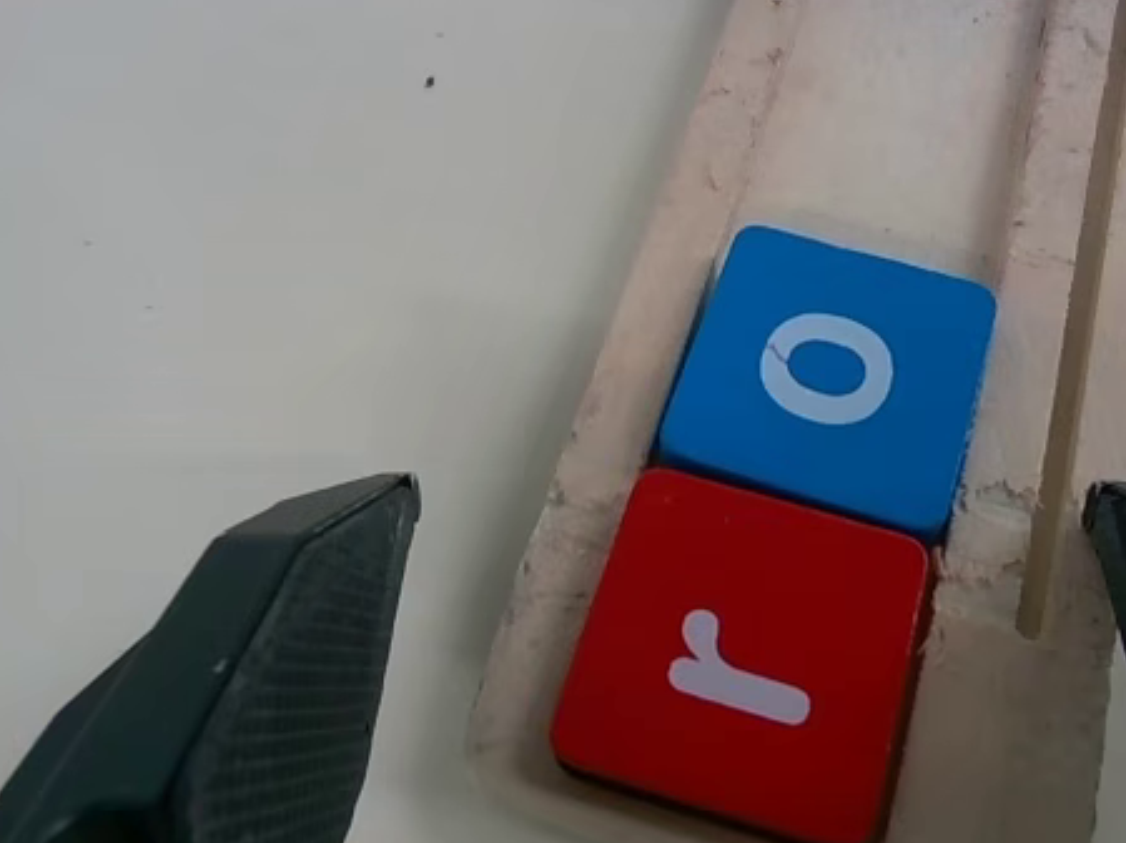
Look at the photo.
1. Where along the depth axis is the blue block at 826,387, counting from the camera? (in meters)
Looks like 0.106 meters.
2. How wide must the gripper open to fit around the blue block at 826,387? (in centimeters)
About 3.1 centimeters across.
